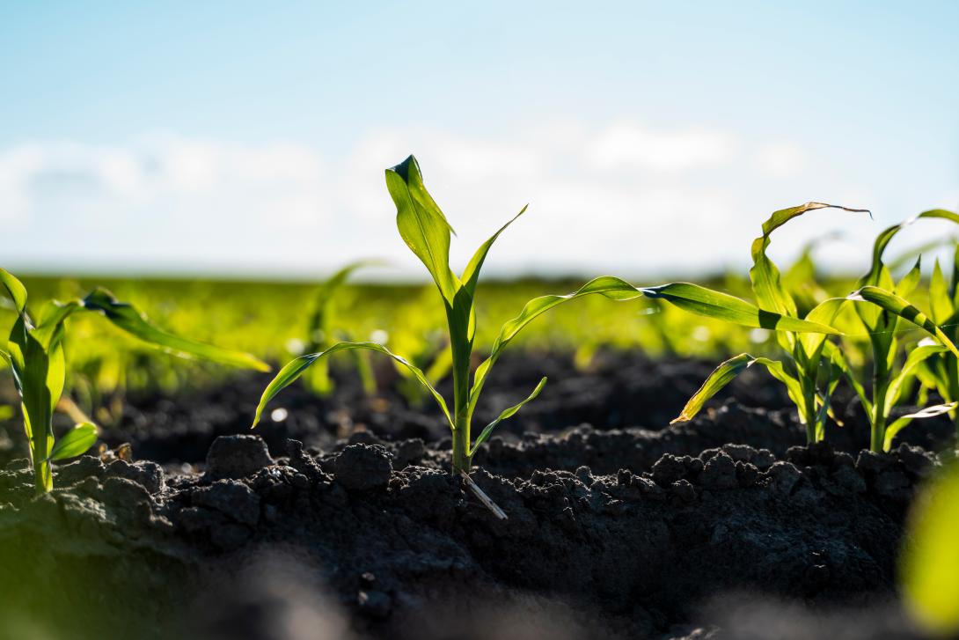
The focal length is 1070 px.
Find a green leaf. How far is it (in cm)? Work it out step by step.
Location: (732, 309)
Opposite edges: (641, 290), (841, 334)
Apparent size = √((841 − 641)² + (334 − 290)²) = 205 px
Real size ≈ 7.4 cm
Depth = focal length × real size ÷ apparent size = 1070 × 7.4 ÷ 205 = 38.6 cm
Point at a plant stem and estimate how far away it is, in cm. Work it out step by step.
Location: (878, 408)
Opposite edges: (876, 452), (880, 365)
Apparent size = √((880 − 876)² + (452 − 365)²) = 87 px
Real size ≈ 3.5 cm
Depth = focal length × real size ÷ apparent size = 1070 × 3.5 ÷ 87 = 43.0 cm
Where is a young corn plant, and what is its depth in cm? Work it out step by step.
Location: (459, 309)
Opposite edges: (267, 386), (829, 328)
Apparent size = √((829 − 267)² + (386 − 328)²) = 565 px
Real size ≈ 20.6 cm
Depth = focal length × real size ÷ apparent size = 1070 × 20.6 ÷ 565 = 39.0 cm
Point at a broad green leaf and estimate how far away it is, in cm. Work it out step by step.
Location: (311, 358)
Opposite edges: (274, 377), (422, 373)
Apparent size = √((422 − 274)² + (377 − 373)²) = 148 px
Real size ≈ 5.3 cm
Depth = focal length × real size ÷ apparent size = 1070 × 5.3 ÷ 148 = 38.3 cm
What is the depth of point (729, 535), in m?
0.380
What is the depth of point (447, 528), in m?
0.368
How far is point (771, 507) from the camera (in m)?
0.398
